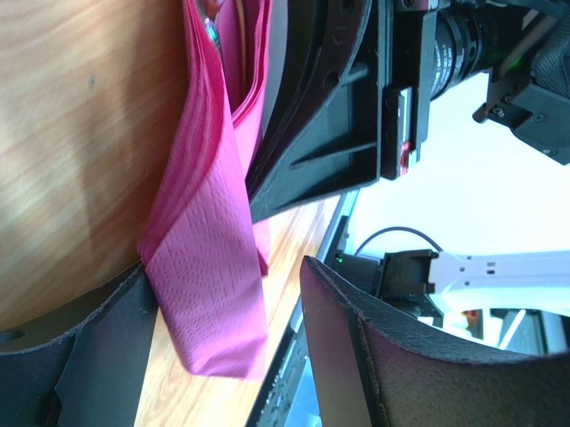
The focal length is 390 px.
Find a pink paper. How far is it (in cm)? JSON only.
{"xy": [197, 247], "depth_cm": 13.2}
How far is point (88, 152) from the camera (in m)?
0.112
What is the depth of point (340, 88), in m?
0.188
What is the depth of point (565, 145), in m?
0.229
